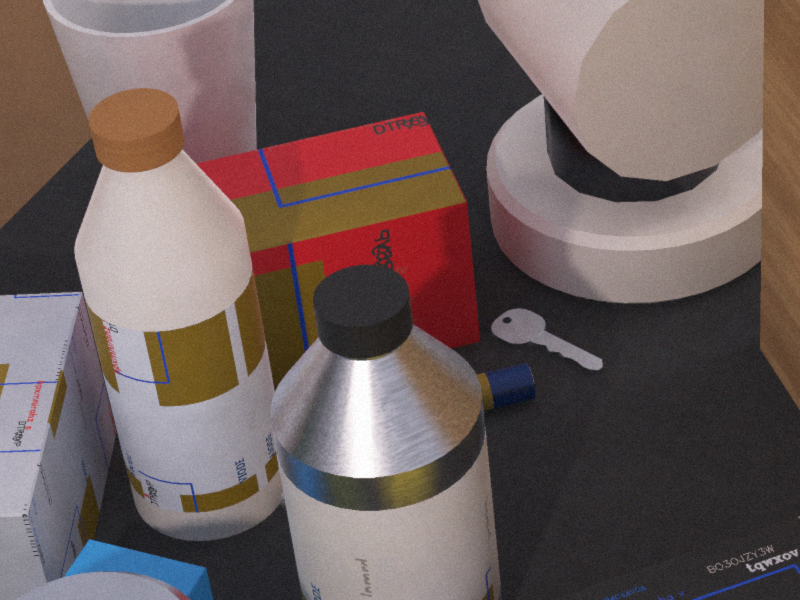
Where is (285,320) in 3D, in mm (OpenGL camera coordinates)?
(-44, -8, -852)

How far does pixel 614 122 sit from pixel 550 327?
0.10 metres

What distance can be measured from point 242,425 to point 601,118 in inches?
7.10

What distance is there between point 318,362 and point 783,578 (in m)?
0.17

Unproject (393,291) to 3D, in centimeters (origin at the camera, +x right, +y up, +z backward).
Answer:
(-0.2, 0.3, -68.0)

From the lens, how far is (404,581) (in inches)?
28.08

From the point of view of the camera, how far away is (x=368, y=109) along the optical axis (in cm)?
101.8

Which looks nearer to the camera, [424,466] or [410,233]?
[424,466]

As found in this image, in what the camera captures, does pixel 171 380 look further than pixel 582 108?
No

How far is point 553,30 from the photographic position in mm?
832

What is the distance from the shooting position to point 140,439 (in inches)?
31.01

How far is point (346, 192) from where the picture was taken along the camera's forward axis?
85.0 centimetres

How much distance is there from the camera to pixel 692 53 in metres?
0.83

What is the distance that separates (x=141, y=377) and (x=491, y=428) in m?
0.15

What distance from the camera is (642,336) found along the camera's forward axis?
0.88 metres

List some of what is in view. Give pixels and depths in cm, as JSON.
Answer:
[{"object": "bottle", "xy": [177, 326], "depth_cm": 74.8}]

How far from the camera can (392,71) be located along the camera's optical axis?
1041 millimetres

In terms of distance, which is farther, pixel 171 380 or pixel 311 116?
pixel 311 116
